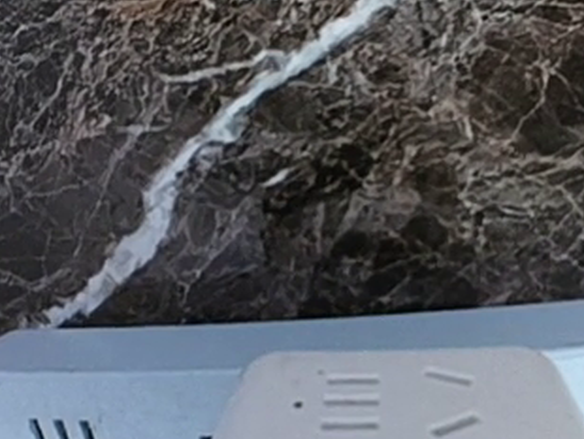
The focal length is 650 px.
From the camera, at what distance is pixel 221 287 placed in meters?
0.143

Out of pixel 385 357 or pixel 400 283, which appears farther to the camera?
pixel 400 283

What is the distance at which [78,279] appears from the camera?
0.484 feet

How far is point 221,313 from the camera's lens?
145 mm

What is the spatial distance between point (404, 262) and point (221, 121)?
0.160ft

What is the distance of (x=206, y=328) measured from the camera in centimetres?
13.7

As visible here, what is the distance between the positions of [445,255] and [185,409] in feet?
0.205

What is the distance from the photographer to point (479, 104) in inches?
4.92

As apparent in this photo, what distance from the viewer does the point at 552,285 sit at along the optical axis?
0.436 feet

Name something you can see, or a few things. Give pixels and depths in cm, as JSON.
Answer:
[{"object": "pale blue power strip", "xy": [97, 428], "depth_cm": 12.6}]

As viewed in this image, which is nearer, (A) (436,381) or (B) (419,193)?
(A) (436,381)

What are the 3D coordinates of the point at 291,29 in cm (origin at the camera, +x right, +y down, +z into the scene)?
(-0.1, -3.8, 12.6)

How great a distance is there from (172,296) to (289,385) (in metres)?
0.056

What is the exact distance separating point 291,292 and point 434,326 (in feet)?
0.106

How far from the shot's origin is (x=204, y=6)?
127 mm

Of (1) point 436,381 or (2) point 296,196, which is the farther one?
(2) point 296,196

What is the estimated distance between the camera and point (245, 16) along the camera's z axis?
0.415 feet

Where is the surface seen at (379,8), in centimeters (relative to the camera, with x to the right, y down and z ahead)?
(1.6, -4.2, 12.3)
